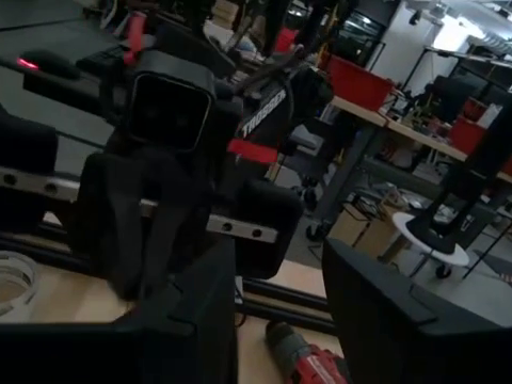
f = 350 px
L/R offset to the red drill - right 7.6 cm
the red drill camera distance - 46.9 cm
